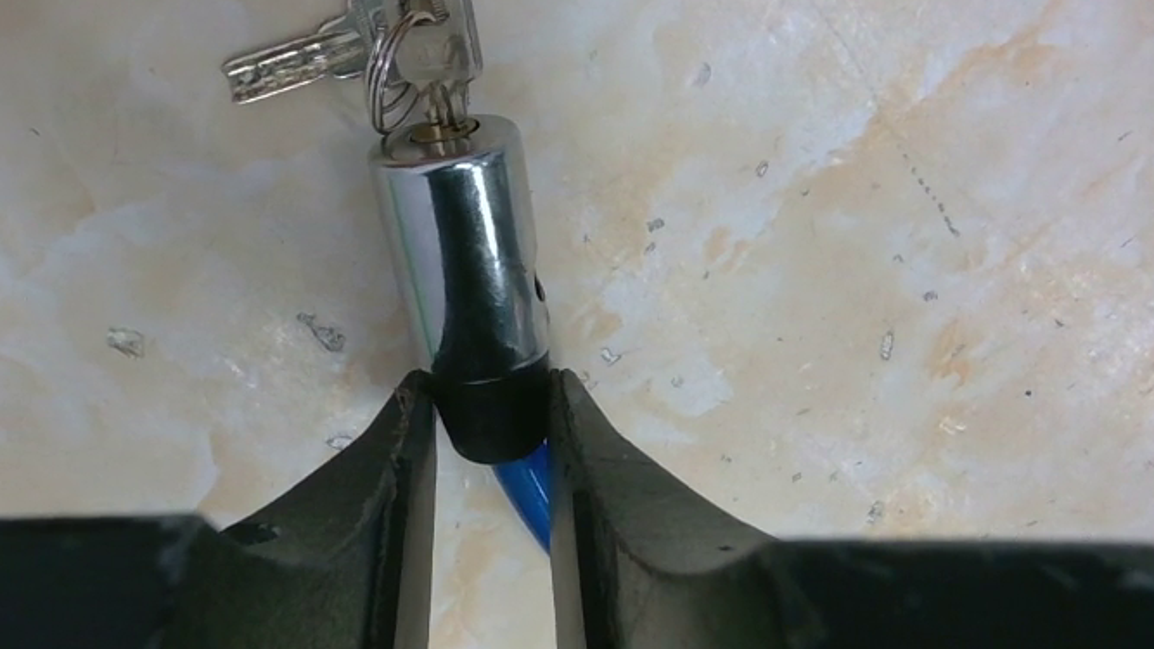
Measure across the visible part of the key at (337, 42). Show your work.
Physical size ≈ 1.0 cm
Opposite edges: (325, 21), (357, 74)
Size in the image = √((357 - 325)² + (74 - 21)²) = 62 px
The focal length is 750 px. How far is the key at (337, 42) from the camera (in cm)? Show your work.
Distance = focal length · physical size / size in the image = 750 · 1.0 / 62 = 12.1 cm
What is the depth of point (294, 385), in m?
0.151
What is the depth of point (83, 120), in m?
0.131
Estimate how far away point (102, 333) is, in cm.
14.5
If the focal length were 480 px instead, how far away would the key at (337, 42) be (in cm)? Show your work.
Distance = focal length · physical size / size in the image = 480 · 1.0 / 62 = 7.7 cm
